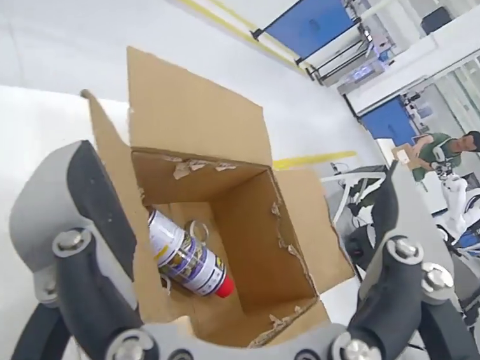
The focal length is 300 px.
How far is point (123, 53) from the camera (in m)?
1.619
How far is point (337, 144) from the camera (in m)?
4.447
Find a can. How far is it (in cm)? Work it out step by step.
Position in the image: (183, 256)
Endpoints: (172, 278), (199, 240)
Span in the image = sqrt((199 - 172)^2 + (278 - 240)^2) = 47 px
Actual span: about 6.5 cm
Distance from the camera = focal length * actual span / span in the image = 300 * 6.5 / 47 = 41.5 cm
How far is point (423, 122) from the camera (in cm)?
619.1
